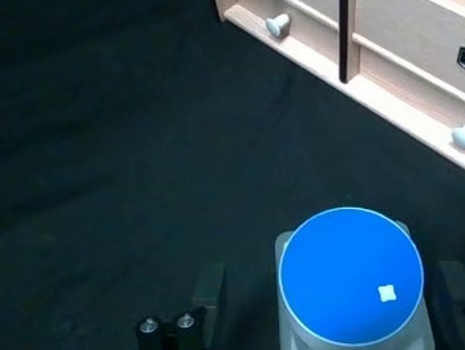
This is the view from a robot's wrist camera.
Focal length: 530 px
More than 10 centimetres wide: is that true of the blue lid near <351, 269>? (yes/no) No.
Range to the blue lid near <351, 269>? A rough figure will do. 19 centimetres.
